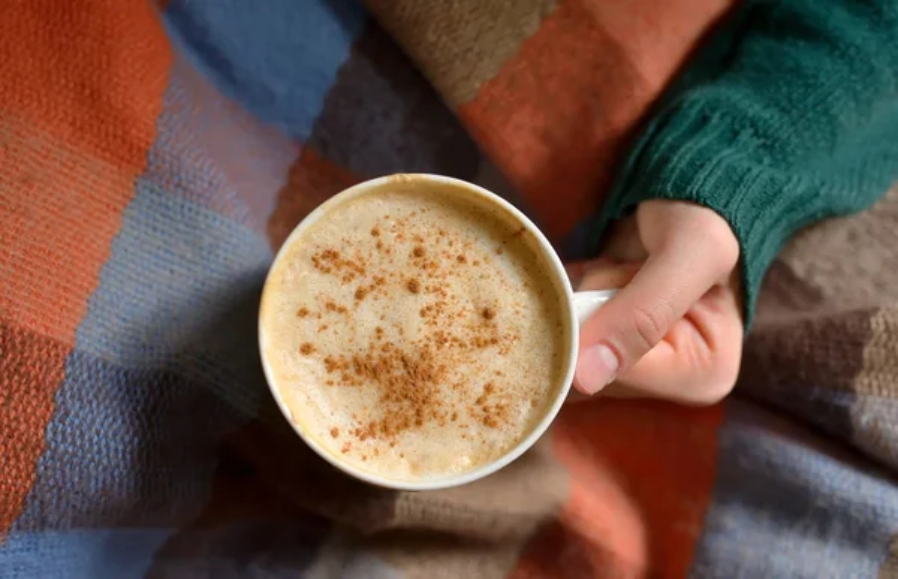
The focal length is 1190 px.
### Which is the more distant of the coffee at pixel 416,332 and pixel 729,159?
pixel 729,159

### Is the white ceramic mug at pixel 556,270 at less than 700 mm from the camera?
yes

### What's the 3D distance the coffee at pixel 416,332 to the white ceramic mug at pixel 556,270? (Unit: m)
0.046

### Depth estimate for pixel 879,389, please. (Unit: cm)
44.1

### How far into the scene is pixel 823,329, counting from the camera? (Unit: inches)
17.7

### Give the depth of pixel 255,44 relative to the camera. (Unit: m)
0.417

